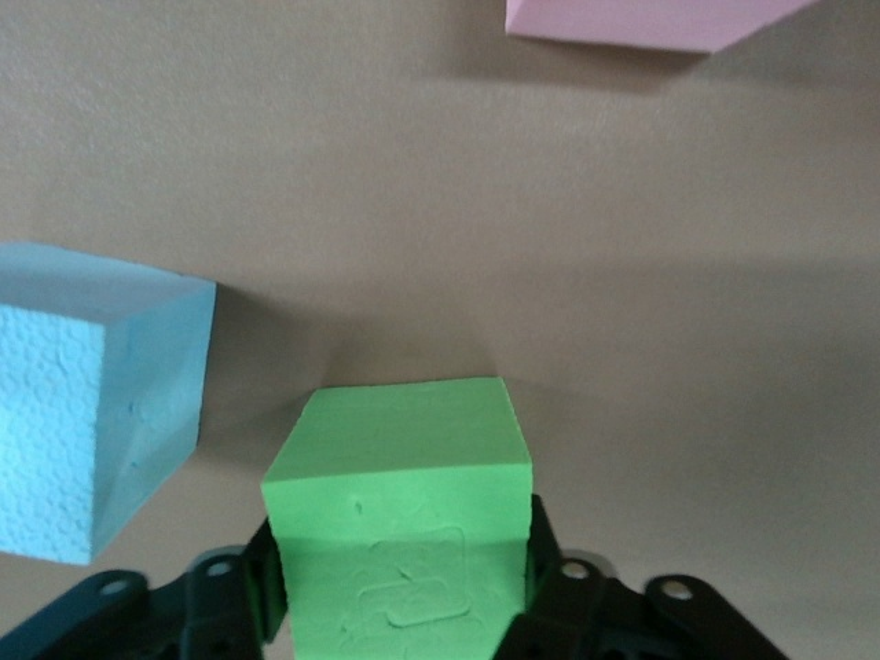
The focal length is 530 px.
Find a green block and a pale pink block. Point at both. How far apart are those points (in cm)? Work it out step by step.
Green block: pixel (399, 484), depth ≈ 12.2 cm
Pale pink block: pixel (704, 26), depth ≈ 13.3 cm
Gap across the image ≈ 13.5 cm
Depth gap = 13.3 - 12.2 = 1.1 cm
Distance = sqrt(gap across the image^2 + depth gap^2) = sqrt(13.5^2 + 1.1^2) = 13.5 cm
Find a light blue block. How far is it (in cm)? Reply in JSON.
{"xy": [102, 336], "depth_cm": 11.1}
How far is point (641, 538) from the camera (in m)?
0.192
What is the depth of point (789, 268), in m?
0.169
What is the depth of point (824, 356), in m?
0.177
